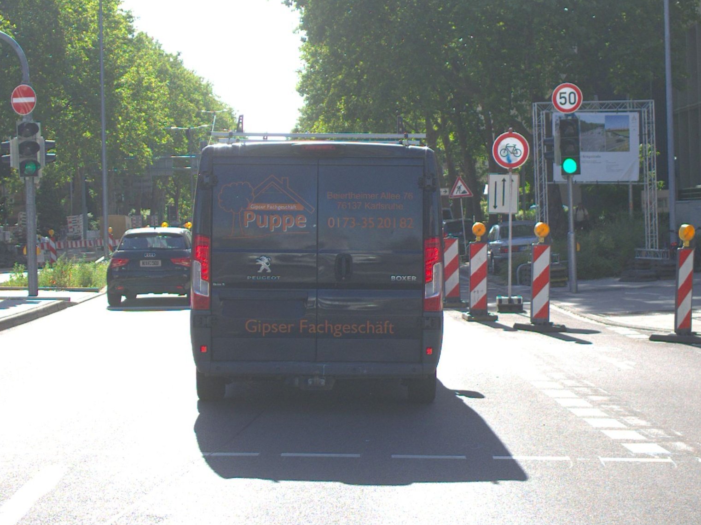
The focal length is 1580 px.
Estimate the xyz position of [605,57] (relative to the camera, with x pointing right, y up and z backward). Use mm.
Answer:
(7759, 6200, -48172)

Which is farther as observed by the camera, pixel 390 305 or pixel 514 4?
pixel 514 4

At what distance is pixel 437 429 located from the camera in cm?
1185

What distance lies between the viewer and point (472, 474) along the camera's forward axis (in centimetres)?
988

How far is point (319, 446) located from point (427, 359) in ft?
5.24

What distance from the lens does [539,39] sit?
177 ft

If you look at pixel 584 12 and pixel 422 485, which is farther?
pixel 584 12

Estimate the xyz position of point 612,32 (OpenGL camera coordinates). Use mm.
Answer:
(7856, 6852, -47403)

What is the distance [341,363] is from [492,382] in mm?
3566

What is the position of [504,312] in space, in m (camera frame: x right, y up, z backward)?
(2.52, -0.81, -25.80)

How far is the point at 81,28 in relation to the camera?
76.2 meters

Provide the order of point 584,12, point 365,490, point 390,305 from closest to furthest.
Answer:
point 365,490 → point 390,305 → point 584,12

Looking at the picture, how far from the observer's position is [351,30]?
1896 inches

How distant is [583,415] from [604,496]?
383 centimetres

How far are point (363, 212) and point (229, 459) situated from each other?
2626 mm

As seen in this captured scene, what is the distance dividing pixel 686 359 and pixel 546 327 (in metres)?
4.07

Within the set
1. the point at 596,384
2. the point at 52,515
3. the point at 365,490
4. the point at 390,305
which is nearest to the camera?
the point at 52,515

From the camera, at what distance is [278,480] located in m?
9.55

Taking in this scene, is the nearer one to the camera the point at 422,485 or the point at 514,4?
the point at 422,485

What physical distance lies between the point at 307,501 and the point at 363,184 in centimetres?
382

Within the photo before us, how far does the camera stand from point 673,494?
362 inches

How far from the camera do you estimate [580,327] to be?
22.5 meters

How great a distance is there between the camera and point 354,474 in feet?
32.0
